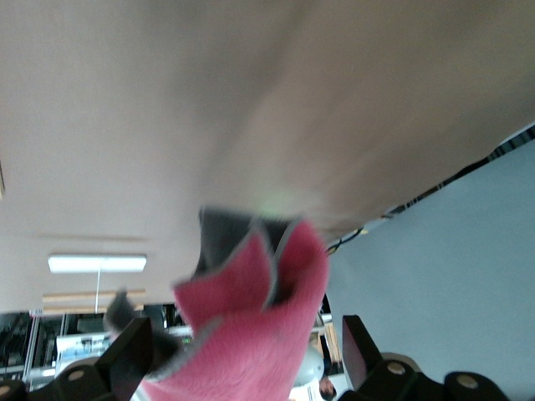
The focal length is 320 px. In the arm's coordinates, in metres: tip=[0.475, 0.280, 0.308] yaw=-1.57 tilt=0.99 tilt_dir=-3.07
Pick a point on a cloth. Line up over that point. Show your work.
Cloth: pixel (251, 326)
Spot straight below the gripper: (248, 319)
Offset right in the picture ≈ 0.002 m
Offset up in the picture ≈ 0.010 m, after correcting for the viewing angle (in raw pixels, the point is below the landing spot)
Picture right, in the arm's axes = (cos(yaw), sin(yaw)) = (cos(-1.57), sin(-1.57)) = (0.001, -1.000)
Picture up, in the arm's axes = (-sin(yaw), cos(yaw)) = (1.000, 0.001)
Move = offset right × picture right + offset up × picture up = 0.002 × (0.001, -1.000) + 0.010 × (1.000, 0.001) = (0.010, -0.002) m
Target = tip + move = (0.475, 0.280) + (0.010, -0.002) = (0.485, 0.278) m
Distance to move = √(0.010² + (-0.002)²) = 0.010 m
Lined up before moving (within 0.02 m)? 0.010 < 0.02, so yes
